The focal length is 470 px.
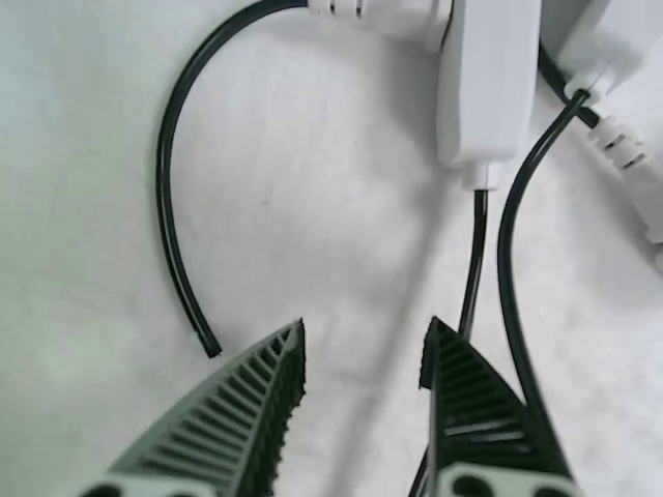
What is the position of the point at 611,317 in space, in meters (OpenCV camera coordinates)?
(0.090, 0.023, 0.148)

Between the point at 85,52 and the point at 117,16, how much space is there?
15 mm

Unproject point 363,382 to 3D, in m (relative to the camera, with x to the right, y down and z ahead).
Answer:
(0.013, 0.045, 0.153)

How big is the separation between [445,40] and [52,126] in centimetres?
12.6

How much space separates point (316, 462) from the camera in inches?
6.12

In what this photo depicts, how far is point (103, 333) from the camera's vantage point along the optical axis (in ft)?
0.515

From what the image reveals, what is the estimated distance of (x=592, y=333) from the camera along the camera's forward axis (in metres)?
0.149

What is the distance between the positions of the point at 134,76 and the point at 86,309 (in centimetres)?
7.8

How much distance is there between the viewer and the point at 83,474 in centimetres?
15.9

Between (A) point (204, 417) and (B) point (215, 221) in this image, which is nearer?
(A) point (204, 417)

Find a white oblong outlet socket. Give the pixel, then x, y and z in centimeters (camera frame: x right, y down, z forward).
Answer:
(486, 83), at (4.1, -4.0, 11.8)

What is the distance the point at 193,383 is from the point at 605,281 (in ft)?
0.446

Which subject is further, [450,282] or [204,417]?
[450,282]

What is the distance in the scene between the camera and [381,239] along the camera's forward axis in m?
0.150

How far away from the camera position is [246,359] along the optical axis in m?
0.110

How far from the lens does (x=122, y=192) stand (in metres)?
0.154

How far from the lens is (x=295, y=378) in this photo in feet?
0.385
